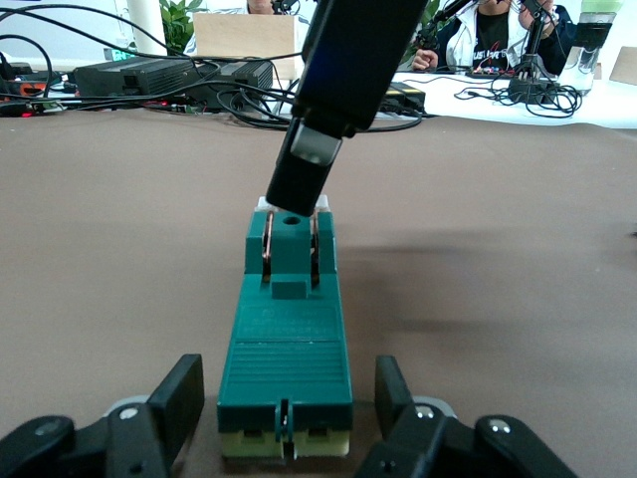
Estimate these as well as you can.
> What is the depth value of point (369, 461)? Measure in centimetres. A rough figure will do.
9
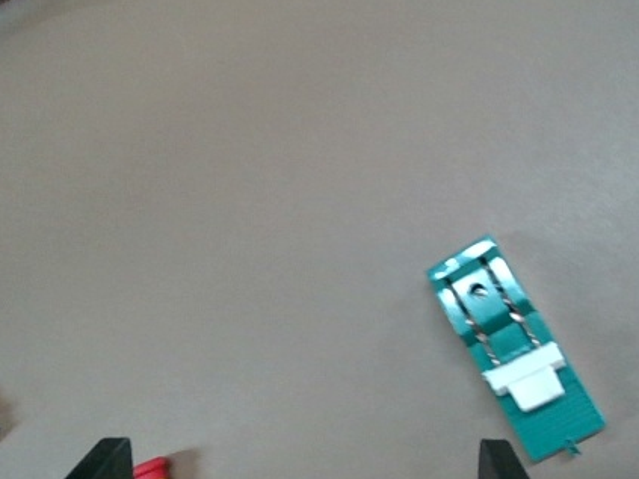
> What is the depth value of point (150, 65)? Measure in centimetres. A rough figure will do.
47
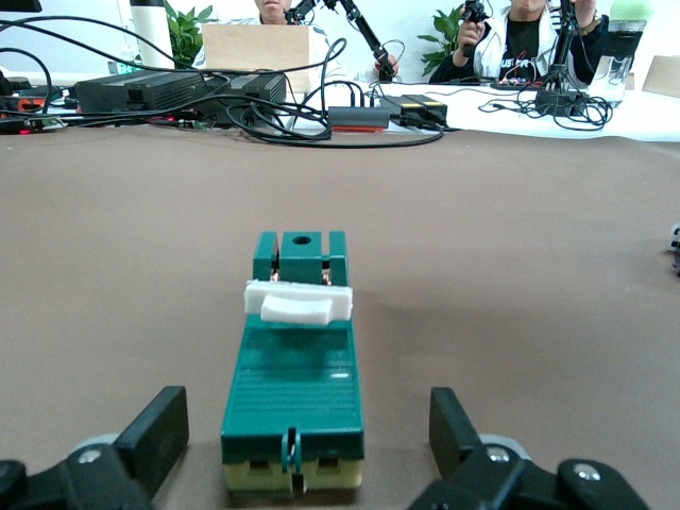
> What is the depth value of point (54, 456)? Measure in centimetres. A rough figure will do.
15
